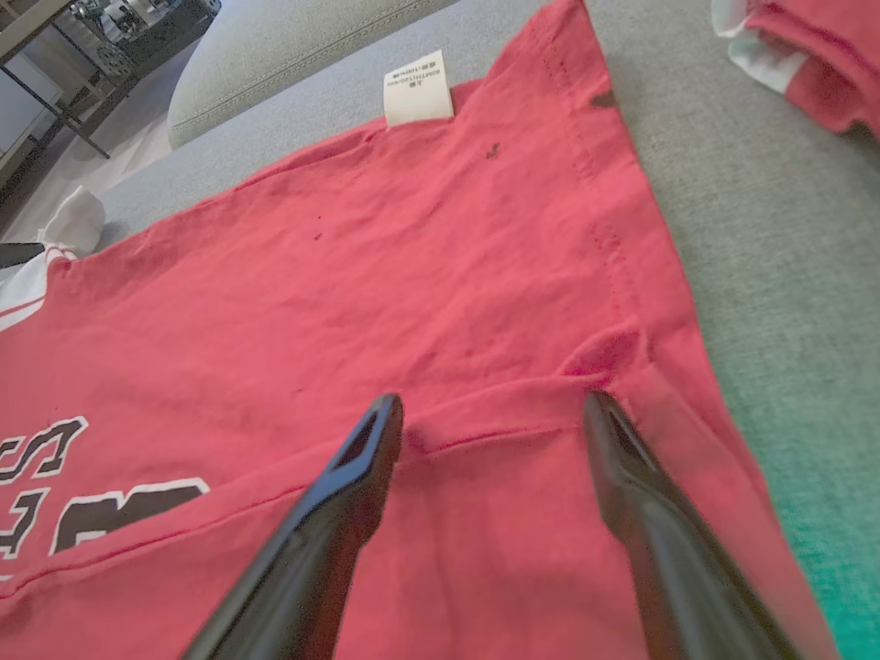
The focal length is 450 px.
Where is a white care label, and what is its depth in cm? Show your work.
Location: (416, 94)
Endpoints: (383, 96), (447, 83)
Span in the image = sqrt((447 - 383)^2 + (96 - 83)^2) = 65 px
Real span ≈ 2.5 cm
Depth = focal length * real span / span in the image = 450 * 2.5 / 65 = 17.3 cm
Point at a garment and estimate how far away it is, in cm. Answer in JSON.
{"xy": [436, 264], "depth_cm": 13.9}
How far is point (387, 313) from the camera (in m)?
0.137
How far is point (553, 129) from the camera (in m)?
0.144
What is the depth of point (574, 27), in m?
0.148
